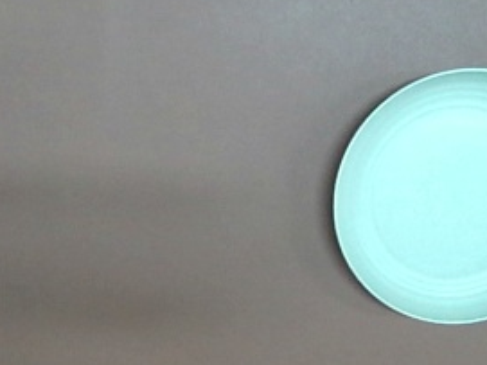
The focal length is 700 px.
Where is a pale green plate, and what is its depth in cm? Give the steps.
Location: (466, 182)
Edge pixels: (464, 69), (464, 322)
Apparent size = 322 - 69 = 253 px
Real size ≈ 22.5 cm
Depth = focal length · real size / apparent size = 700 · 22.5 / 253 = 62.3 cm
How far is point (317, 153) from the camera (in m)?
0.621
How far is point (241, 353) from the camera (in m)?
0.675
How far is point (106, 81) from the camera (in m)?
0.615
